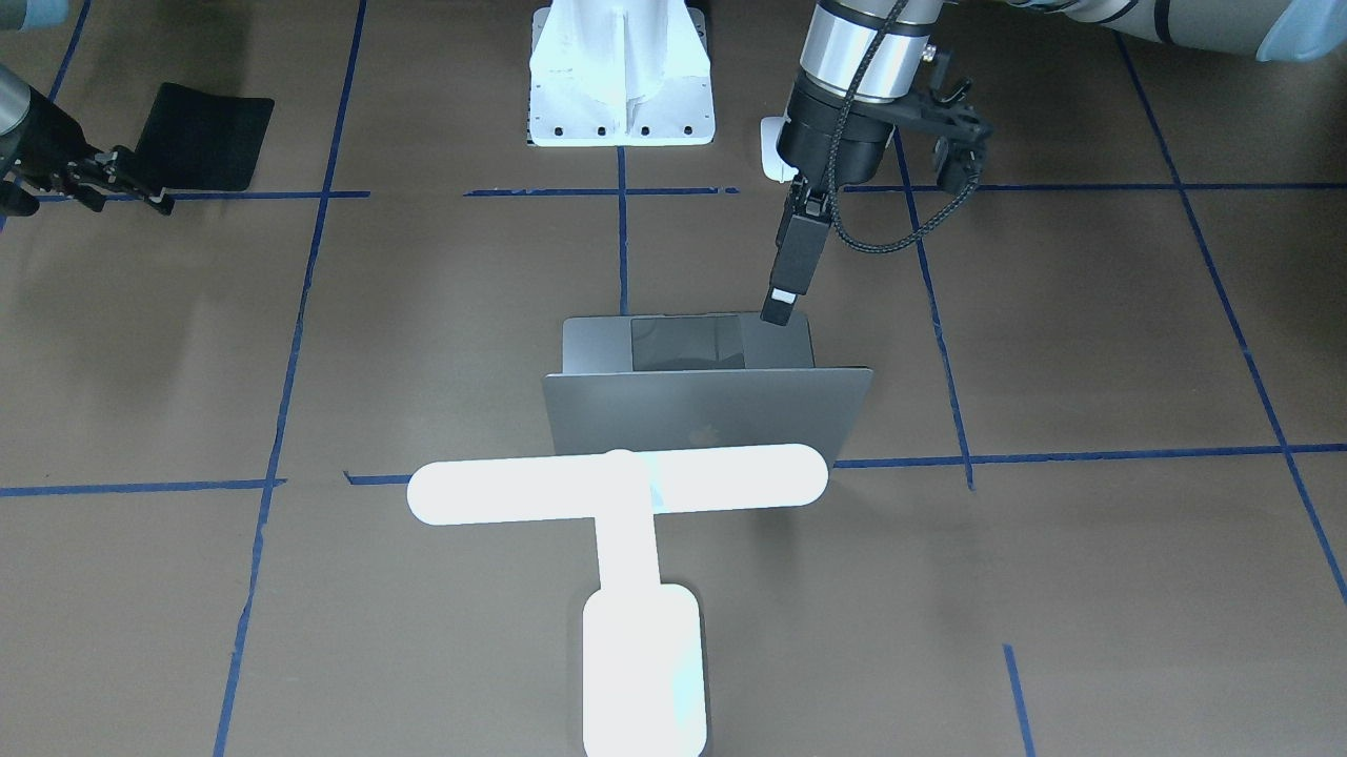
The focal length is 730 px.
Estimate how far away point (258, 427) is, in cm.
84.1
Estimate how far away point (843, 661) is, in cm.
75.7
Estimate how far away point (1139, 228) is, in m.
1.015
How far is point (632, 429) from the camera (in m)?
0.722
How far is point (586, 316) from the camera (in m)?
0.916
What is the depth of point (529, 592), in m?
0.777
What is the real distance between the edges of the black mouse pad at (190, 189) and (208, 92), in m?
0.161
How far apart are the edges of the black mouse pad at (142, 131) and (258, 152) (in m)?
0.148
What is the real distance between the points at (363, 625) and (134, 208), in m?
0.648
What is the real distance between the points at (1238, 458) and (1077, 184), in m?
0.423
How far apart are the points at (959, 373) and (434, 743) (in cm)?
72.4
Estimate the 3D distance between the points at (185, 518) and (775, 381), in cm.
65.1
